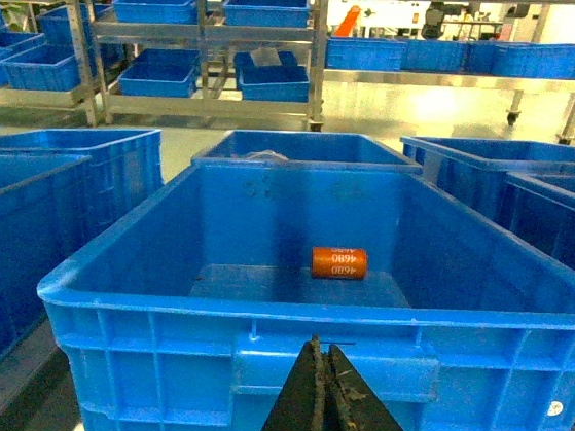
the orange cap seen at (331, 262) measured length: 7.8 centimeters
estimated width of the orange cap seen at (331, 262): 4.3 centimeters
